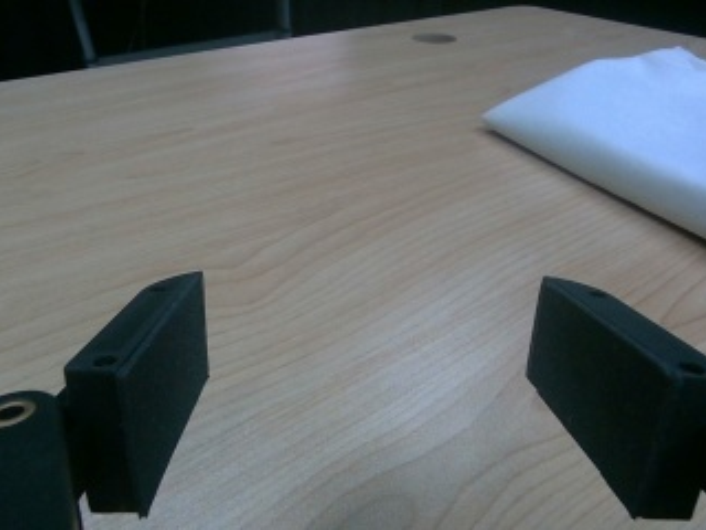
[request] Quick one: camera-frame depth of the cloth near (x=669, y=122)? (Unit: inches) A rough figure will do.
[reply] 11 in
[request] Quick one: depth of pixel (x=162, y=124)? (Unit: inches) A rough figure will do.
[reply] 13 in
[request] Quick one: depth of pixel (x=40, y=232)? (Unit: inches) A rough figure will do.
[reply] 9 in
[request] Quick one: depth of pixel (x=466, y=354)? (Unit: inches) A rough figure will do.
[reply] 7 in
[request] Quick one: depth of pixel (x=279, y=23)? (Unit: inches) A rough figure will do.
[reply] 68 in
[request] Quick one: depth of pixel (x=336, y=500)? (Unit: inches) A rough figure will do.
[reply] 5 in
